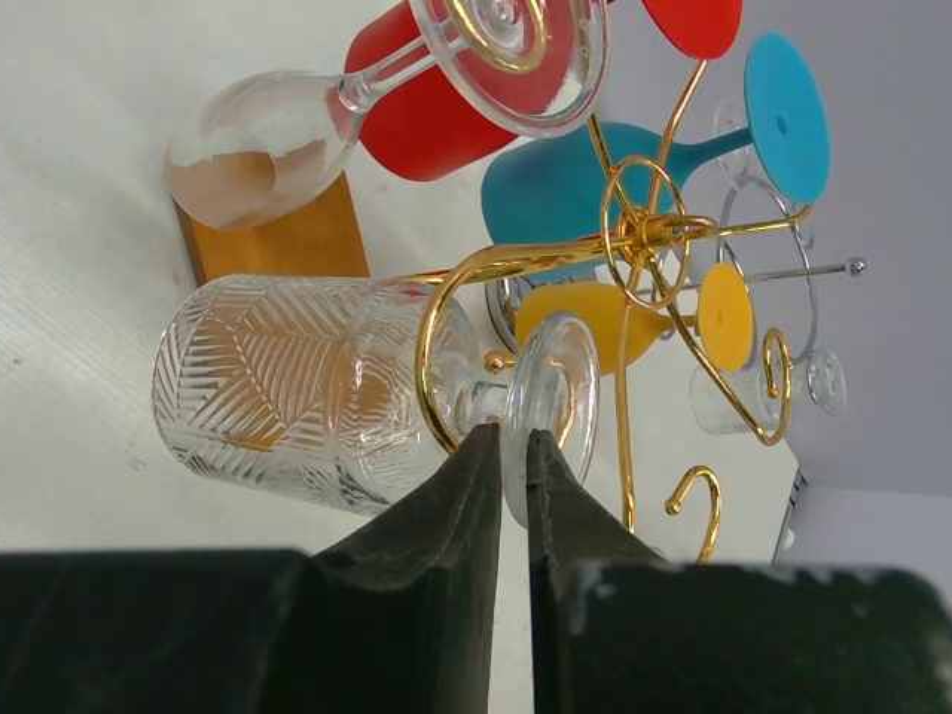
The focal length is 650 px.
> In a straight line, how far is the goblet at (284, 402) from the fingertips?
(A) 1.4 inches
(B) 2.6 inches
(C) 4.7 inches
(B)
